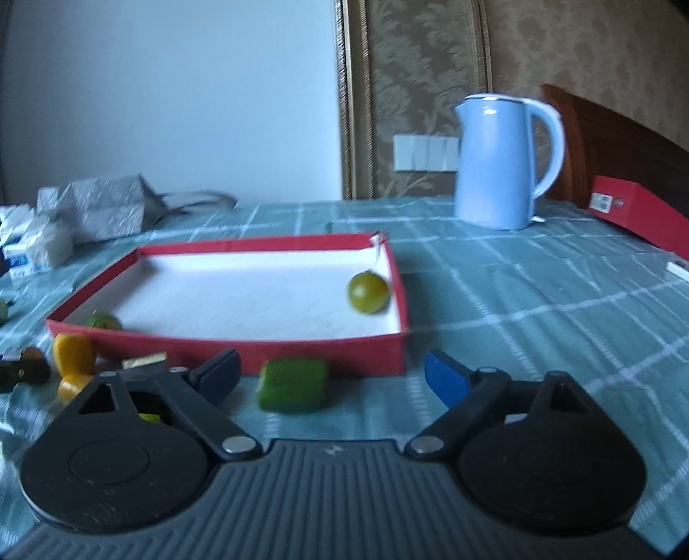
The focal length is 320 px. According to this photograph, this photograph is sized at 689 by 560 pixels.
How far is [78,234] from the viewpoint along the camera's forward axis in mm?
497

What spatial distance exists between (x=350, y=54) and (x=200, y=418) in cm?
78.1

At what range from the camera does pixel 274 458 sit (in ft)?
0.173

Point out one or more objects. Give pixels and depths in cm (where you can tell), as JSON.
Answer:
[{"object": "red box", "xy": [633, 210]}, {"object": "tray", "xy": [267, 349], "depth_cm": 19.2}, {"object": "blue kettle", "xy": [495, 163], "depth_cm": 46.5}, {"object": "green cucumber chunk", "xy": [293, 385], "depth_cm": 16.6}]

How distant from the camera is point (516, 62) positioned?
0.684 meters

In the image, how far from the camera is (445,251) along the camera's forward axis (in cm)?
40.3

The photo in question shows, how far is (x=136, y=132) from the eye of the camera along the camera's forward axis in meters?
0.696

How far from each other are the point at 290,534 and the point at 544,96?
1.122 metres

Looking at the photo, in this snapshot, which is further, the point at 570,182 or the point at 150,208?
the point at 570,182

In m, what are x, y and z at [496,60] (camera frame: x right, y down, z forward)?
(0.469, -0.612, 0.683)

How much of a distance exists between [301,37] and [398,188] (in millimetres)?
463

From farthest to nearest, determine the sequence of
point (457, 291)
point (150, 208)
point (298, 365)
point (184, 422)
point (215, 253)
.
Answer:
point (150, 208) → point (215, 253) → point (457, 291) → point (298, 365) → point (184, 422)

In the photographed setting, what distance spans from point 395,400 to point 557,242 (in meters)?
0.422

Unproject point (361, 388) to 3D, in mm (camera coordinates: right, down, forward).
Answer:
(19, 73, 195)

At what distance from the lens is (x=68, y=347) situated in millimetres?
172

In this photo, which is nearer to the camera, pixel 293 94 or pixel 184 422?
pixel 184 422

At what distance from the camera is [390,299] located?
0.267 m

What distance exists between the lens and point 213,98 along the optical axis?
2.248ft
